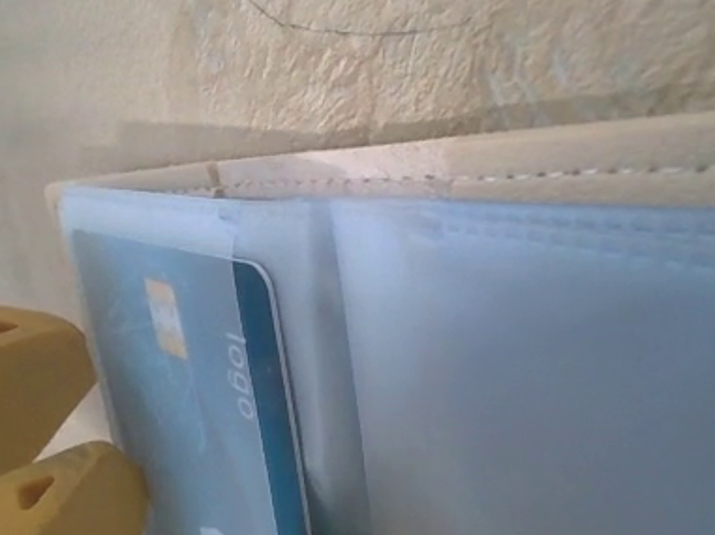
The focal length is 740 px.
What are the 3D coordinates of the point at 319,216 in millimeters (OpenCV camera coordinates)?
(-4, -5, 76)

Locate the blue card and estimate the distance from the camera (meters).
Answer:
[197,419], 0.103 meters

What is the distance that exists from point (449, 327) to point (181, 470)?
6.3 cm

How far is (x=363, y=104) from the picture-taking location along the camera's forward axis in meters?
0.076

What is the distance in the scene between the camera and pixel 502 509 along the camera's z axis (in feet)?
0.223

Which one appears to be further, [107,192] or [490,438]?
[107,192]

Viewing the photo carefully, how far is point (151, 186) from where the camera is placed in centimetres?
12.1

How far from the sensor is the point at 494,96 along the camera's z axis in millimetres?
63

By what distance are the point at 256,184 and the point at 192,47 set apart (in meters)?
0.021

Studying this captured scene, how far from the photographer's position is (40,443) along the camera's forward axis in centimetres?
15.4

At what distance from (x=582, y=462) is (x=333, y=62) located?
4.6 cm

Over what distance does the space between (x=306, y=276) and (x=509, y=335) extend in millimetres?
25

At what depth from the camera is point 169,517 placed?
0.399ft

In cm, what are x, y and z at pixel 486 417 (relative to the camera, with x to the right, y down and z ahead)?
(1.2, 1.3, 6.6)

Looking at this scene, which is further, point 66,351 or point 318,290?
point 66,351

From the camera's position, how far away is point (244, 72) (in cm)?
9.1

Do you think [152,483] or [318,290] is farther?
[152,483]

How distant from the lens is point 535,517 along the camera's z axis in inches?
2.57
